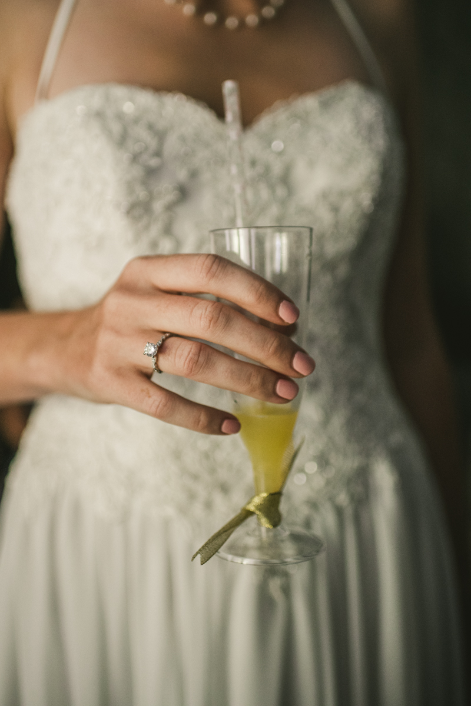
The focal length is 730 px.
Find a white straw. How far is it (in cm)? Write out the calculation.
Pixel: (235, 146)
Edges: (229, 81), (241, 226)
Span in pixels = sqrt((241 - 229)^2 + (226 - 81)^2) = 145 px
Actual span: about 8.3 cm
Depth = focal length * actual span / span in pixels = 730 * 8.3 / 145 = 41.8 cm
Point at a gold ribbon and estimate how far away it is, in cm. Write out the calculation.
Pixel: (252, 507)
Edges: (201, 562), (303, 442)
Span in pixels = sqrt((303 - 201)^2 + (562 - 442)^2) = 157 px
Actual span: about 8.2 cm
Depth = focal length * actual span / span in pixels = 730 * 8.2 / 157 = 38.1 cm
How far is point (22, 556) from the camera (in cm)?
52.6
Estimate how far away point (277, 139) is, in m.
0.531
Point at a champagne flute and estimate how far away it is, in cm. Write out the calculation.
Pixel: (272, 418)
Edges: (269, 562), (272, 226)
Span in pixels = sqrt((272 - 269)^2 + (562 - 226)^2) = 336 px
Actual span: about 17.6 cm
Depth = focal length * actual span / span in pixels = 730 * 17.6 / 336 = 38.2 cm
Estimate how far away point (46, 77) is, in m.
0.527
